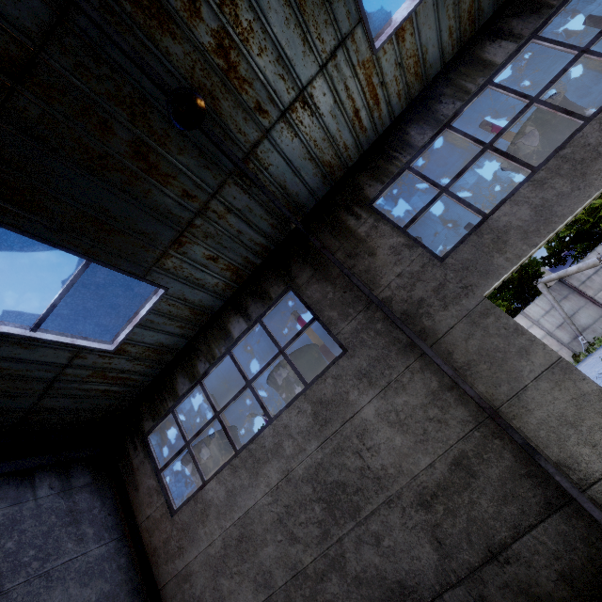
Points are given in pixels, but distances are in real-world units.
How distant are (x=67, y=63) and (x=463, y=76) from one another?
22.9 feet

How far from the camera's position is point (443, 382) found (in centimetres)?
512

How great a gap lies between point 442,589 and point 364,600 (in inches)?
50.3

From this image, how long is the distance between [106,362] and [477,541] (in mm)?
7764

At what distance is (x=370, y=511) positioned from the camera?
5145 mm

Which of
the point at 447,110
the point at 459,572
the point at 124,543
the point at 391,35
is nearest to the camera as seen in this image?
the point at 459,572

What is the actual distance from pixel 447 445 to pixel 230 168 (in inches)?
237

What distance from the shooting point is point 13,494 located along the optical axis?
613 centimetres

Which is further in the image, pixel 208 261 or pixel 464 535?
pixel 208 261

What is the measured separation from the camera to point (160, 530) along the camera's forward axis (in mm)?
6895

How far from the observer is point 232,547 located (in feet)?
19.9

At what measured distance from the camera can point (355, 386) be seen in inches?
226

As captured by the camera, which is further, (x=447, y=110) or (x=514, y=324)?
(x=447, y=110)

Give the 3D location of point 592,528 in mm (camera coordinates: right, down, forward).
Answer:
(3846, 3001, 3977)

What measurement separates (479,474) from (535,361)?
1.94 metres

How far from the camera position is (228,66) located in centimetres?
445

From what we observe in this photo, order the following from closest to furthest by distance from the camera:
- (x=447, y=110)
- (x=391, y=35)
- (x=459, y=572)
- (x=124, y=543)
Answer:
(x=459, y=572) < (x=391, y=35) < (x=447, y=110) < (x=124, y=543)

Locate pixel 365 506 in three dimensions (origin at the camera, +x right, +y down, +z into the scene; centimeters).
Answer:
(111, 355, 520)

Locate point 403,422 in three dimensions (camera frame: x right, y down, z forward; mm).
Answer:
(1779, 2123, 5246)

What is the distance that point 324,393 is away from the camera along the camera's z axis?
5980 millimetres

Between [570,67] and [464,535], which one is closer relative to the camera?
[464,535]

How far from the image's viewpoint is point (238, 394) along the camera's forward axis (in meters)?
6.91

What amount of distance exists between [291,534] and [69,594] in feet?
14.2
